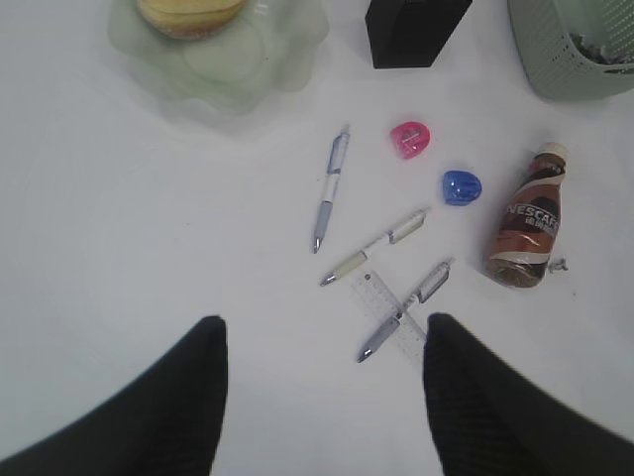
Would you mind estimating how wide the pink sharpener is? -> 4.0 centimetres
How far is the pen at (340, 146) from me, looking through this camera? -> 52.5 centimetres
distance from camera to the ruler? -> 49.2 centimetres
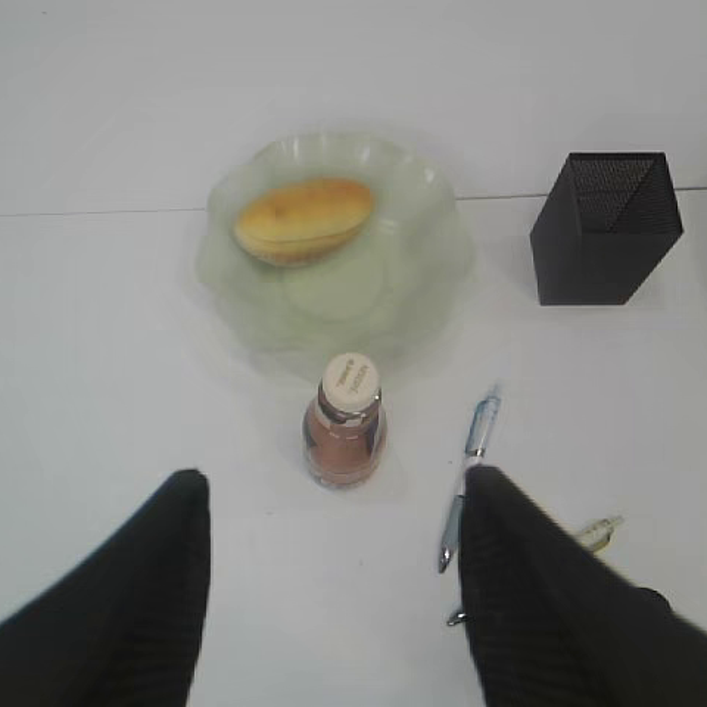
Would you mind estimating how wide the black pen holder is? -> 11.9 centimetres
How far is the black pen holder from me, looking through this camera? -> 51.2 centimetres
distance from camera to the grey pen at (488, 408)? -> 55.8 centimetres
